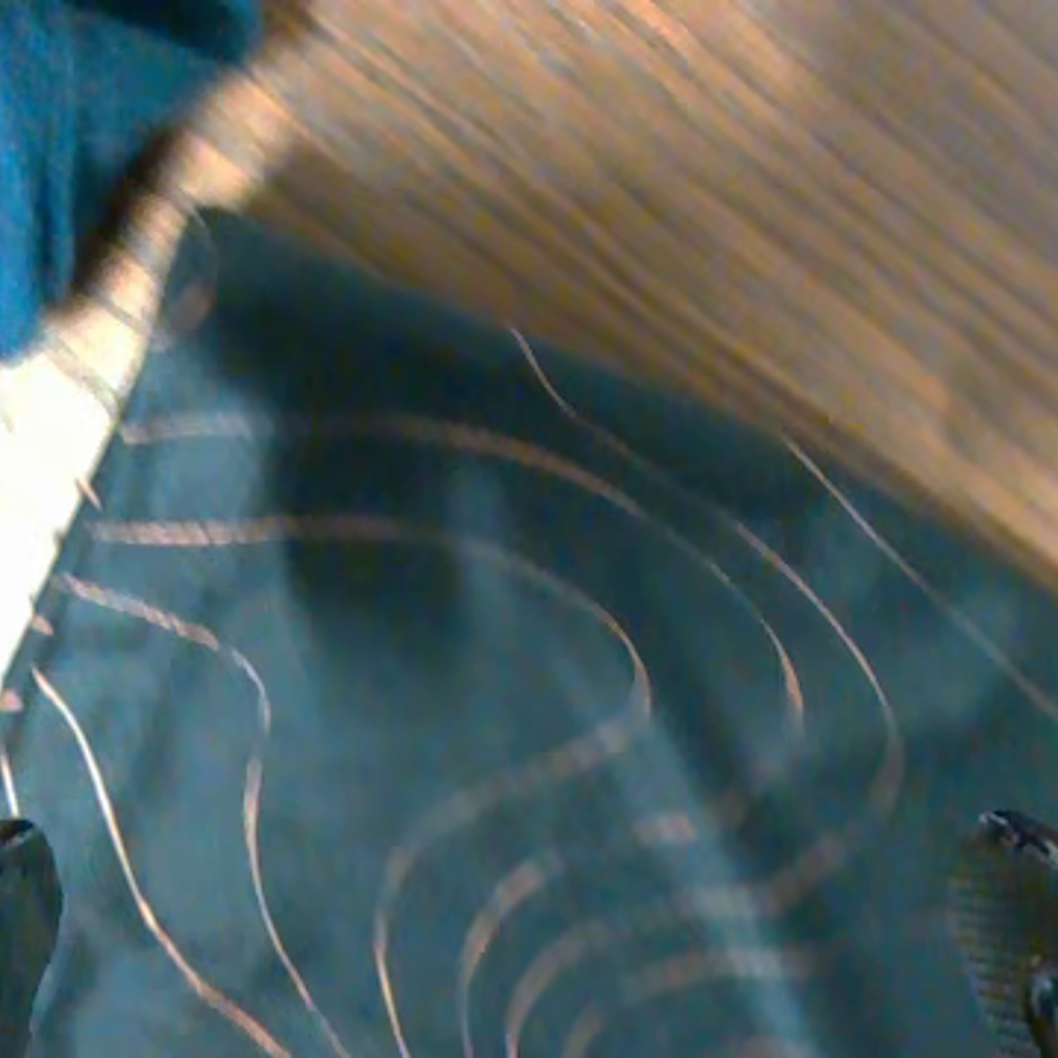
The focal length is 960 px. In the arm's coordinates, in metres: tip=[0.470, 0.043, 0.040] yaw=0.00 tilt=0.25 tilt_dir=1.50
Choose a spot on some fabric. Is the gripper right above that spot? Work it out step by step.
Fabric: at (521, 718)
Going straight down, the gripper lands at: (496, 692)
Offset right in the picture ≈ 0.004 m
Offset up in the picture ≈ -0.004 m
Picture right, in the arm's axes = (cos(yaw), sin(yaw)) = (cos(0.00), sin(0.00)) = (1.000, 0.000)
Picture up, in the arm's axes = (-sin(yaw), cos(yaw)) = (0.000, 1.000)
Move = offset right × picture right + offset up × picture up = 0.004 × (1.000, 0.000) + (-0.004) × (0.000, 1.000) = (0.004, -0.004) m
Target = tip + move = (0.470, 0.043) + (0.004, -0.004) = (0.474, 0.039) m
Distance to move = √(0.004² + (-0.004)²) = 0.006 m
Lined up (within 0.02 m)? 0.006 < 0.02, so yes
